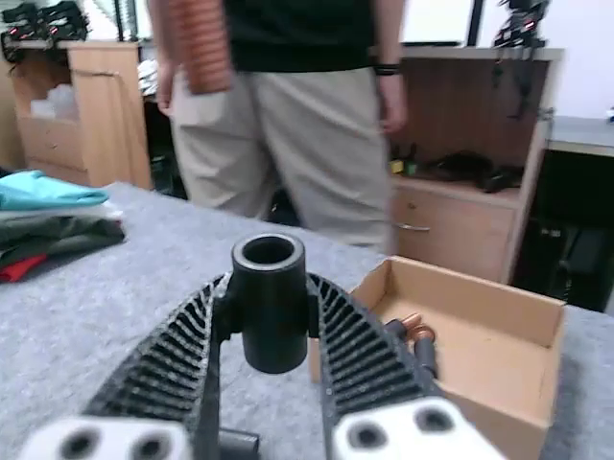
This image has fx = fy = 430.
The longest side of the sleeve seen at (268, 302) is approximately 4.2 centimeters.
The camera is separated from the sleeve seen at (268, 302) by 11.6 centimeters.
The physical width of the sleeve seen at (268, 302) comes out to 2.0 centimeters.
